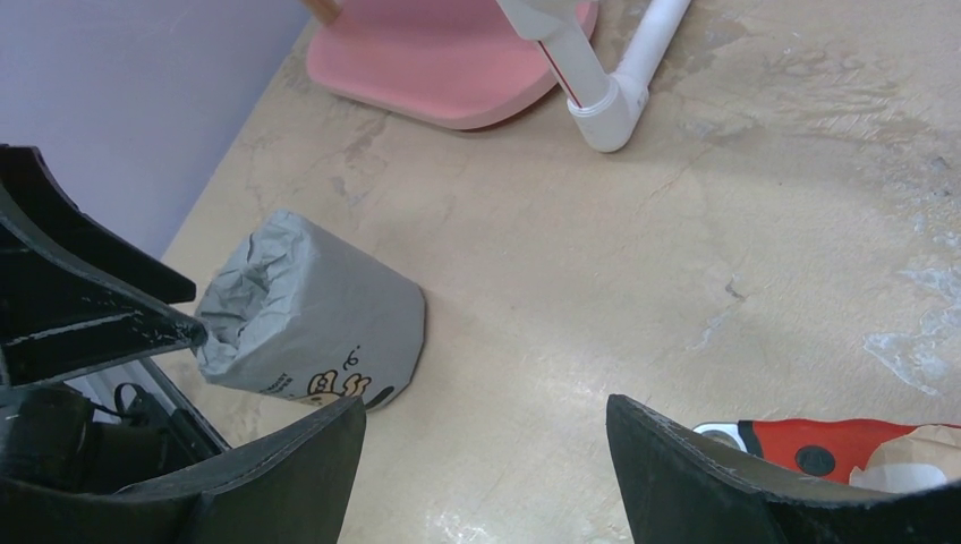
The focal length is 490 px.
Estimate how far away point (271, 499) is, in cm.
8.1
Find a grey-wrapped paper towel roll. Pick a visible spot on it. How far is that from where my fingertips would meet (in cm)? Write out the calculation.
Where the fingertips would meet: pixel (481, 400), depth ≈ 14.6 cm
Grey-wrapped paper towel roll: pixel (312, 314), depth ≈ 27.6 cm
Ahead = object depth - fingertip depth = 27.6 - 14.6 = 13.0 cm
Right of the fingertips ≈ -9.7 cm
Down from the fingertips ≈ -1.6 cm
Distance = sqrt(ahead^2 + right^2 + down^2) = sqrt(13.0^2 + (-9.7)^2 + (-1.6)^2) = 16.3 cm
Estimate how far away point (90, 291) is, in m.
0.233
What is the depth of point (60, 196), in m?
0.278
